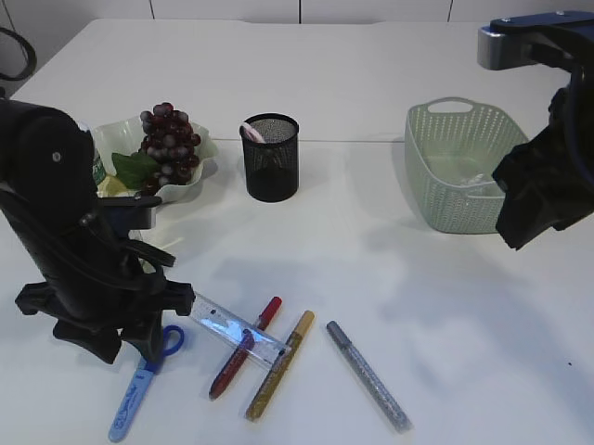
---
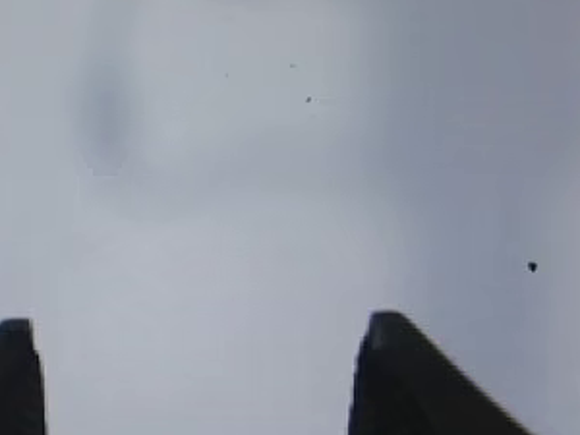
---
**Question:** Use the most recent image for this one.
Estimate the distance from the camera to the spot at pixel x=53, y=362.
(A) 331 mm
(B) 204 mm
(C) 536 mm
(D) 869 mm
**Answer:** A

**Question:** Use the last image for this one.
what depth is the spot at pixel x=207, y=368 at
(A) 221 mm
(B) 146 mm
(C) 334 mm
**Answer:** C

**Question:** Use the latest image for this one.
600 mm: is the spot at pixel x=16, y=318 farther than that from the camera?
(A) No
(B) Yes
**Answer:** A

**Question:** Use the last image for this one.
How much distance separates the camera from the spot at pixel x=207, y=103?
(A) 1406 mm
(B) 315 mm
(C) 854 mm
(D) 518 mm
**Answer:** B

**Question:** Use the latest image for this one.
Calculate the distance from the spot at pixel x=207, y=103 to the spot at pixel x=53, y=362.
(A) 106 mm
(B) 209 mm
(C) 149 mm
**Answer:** A

